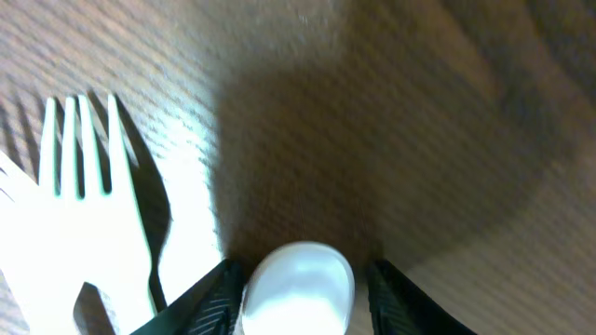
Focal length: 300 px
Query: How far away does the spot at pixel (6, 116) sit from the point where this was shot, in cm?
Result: 7.8 centimetres
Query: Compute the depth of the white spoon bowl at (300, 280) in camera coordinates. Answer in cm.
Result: 8.9 centimetres
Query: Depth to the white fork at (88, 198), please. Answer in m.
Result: 0.074 metres
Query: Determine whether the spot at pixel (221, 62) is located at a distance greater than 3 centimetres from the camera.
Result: yes
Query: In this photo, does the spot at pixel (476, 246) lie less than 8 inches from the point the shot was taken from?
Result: yes
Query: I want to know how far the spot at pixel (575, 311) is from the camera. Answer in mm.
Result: 101 millimetres
